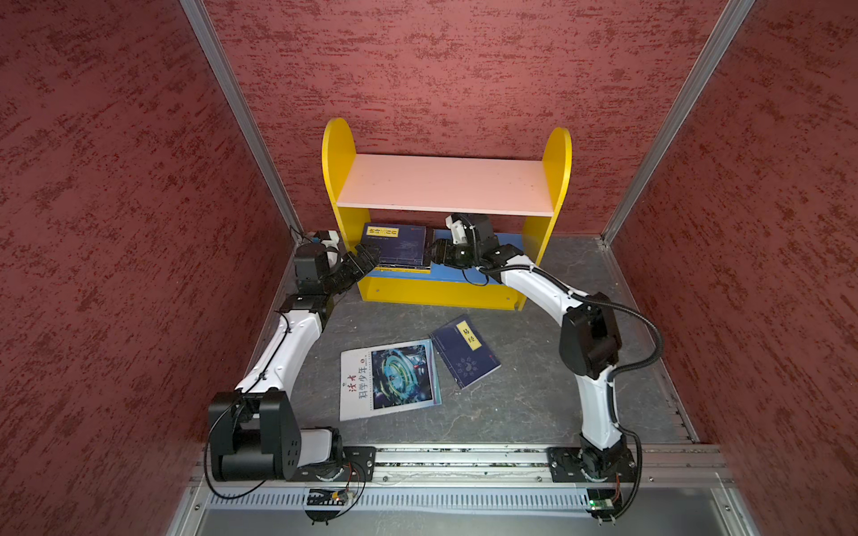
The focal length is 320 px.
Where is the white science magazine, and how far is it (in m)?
(384, 379), 0.880 m
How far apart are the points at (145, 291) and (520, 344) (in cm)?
89.0
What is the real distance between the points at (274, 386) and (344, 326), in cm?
55.3
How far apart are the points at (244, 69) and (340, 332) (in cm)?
75.4
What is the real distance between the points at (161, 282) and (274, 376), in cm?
40.6
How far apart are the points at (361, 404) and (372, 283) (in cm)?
38.8
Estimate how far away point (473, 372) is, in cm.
88.8
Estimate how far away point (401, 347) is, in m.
0.933
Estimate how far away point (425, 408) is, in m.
0.839
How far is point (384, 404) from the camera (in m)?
0.838
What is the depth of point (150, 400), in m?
0.628
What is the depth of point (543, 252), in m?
0.821
